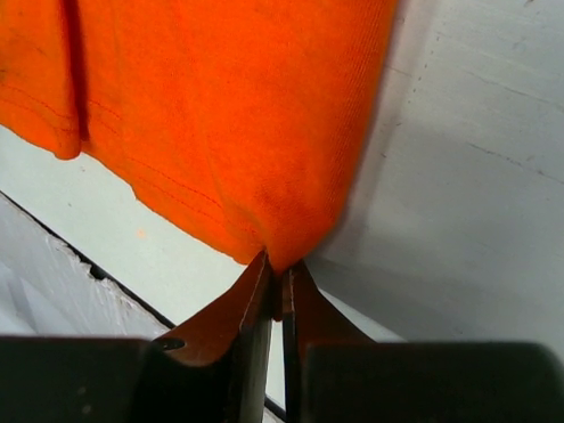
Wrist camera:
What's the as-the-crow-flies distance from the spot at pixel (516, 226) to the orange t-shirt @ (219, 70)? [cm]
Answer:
Roughly 8.3 cm.
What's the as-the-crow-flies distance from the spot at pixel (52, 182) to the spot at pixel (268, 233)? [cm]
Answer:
Roughly 16.0 cm.
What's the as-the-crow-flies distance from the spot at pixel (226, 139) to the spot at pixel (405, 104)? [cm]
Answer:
Roughly 5.2 cm.
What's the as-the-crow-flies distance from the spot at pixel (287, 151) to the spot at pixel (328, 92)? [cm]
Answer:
Roughly 2.1 cm.
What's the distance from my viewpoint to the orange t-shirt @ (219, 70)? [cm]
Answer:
12.0 cm, roughly.
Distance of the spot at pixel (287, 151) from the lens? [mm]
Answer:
Approximately 118 mm.
